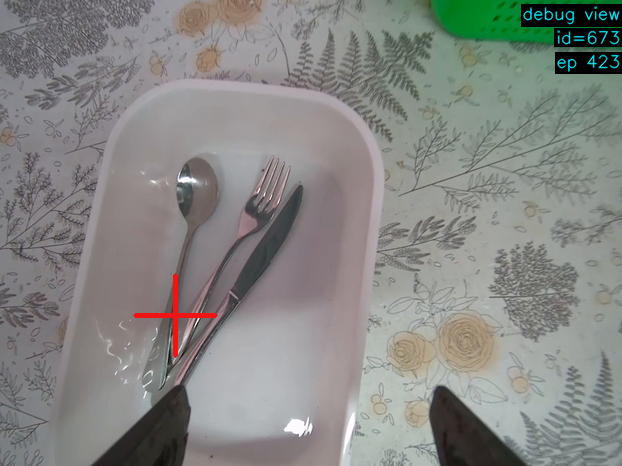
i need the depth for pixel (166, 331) 0.220 m
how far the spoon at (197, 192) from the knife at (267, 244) 0.067 m
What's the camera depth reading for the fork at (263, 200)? 0.226 m
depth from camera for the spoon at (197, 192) 0.222 m
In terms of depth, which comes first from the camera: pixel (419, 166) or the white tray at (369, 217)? the white tray at (369, 217)
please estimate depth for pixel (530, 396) 0.193 m
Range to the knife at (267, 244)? 0.219 m
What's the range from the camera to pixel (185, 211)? 0.223 m
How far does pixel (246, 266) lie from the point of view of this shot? 0.218 m
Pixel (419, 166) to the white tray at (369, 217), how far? 0.092 m
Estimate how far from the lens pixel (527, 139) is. 0.213 m
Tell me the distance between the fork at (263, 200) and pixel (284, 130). 0.053 m
